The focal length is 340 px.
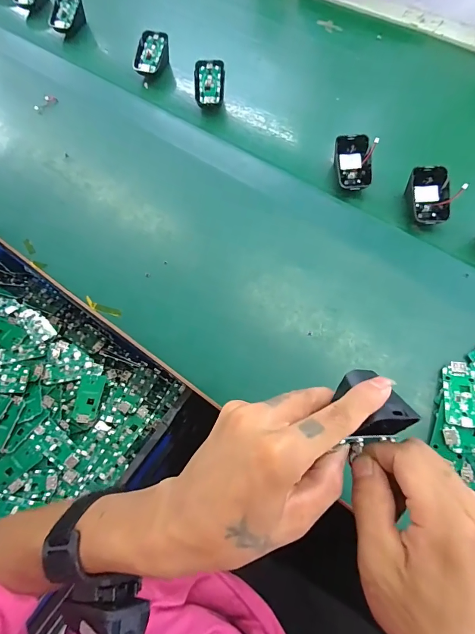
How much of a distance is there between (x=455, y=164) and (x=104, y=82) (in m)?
0.62

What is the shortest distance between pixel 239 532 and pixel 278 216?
369 mm

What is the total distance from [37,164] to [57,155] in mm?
30

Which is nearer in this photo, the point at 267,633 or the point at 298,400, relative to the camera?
the point at 298,400

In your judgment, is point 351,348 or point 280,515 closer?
point 280,515

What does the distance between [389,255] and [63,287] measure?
0.39 meters

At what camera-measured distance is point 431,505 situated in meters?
0.17

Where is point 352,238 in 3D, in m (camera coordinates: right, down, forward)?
(0.143, -0.098, 0.428)

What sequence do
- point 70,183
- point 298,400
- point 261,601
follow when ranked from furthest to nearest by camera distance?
point 70,183
point 261,601
point 298,400

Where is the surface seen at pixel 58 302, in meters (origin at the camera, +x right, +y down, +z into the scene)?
(-0.272, -0.021, 0.521)

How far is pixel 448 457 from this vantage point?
1.057 feet

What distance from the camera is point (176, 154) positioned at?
1.617 ft

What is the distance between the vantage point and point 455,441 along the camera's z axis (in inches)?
12.58

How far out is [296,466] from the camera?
175 mm

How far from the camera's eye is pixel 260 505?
0.18 meters

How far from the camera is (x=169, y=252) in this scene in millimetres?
427

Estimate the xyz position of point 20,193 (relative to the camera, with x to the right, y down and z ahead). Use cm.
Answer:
(-29.9, -17.0, 47.5)

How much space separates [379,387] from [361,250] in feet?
0.84

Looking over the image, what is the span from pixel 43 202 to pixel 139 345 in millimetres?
258

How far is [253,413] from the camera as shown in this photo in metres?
0.19

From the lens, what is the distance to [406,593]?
17.1 cm

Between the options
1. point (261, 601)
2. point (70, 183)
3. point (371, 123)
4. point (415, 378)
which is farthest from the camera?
point (371, 123)
